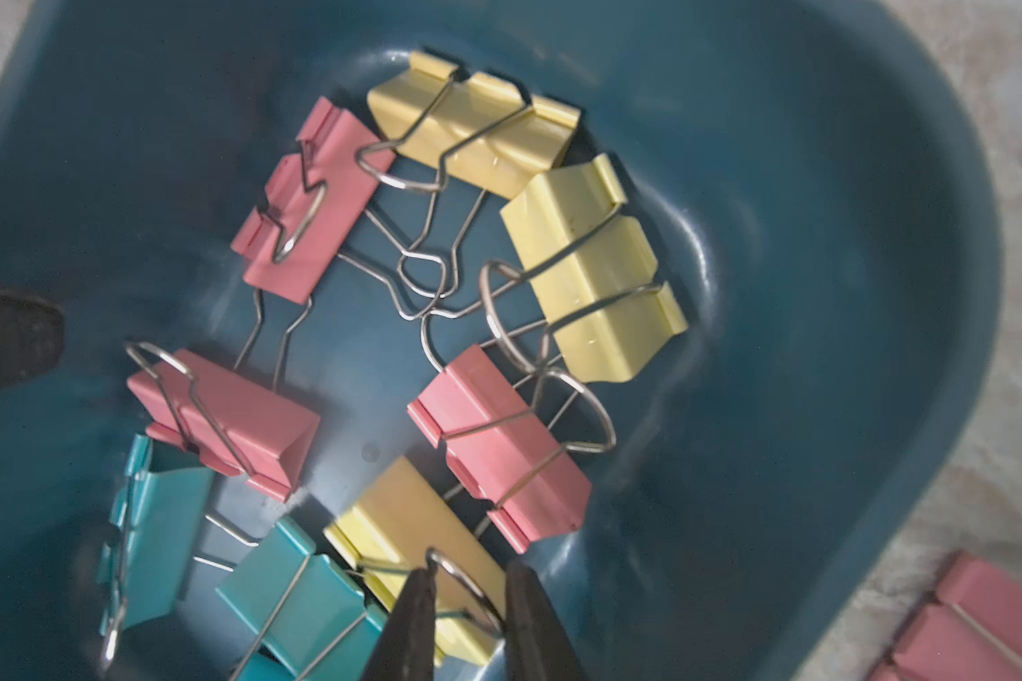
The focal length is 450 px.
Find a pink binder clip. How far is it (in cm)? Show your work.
Position in the image: (216, 415)
Edges: (132, 376), (304, 459)
Size in the image = √((304 − 132)² + (459 − 376)²) = 191 px
Physical size ≈ 5.4 cm
Distance = focal length × physical size ÷ size in the image = 450 × 5.4 ÷ 191 = 12.7 cm
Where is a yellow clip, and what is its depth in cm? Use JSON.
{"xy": [518, 148], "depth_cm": 11.0}
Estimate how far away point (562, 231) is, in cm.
10.4
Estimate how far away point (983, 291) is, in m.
0.064
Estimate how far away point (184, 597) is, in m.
0.152
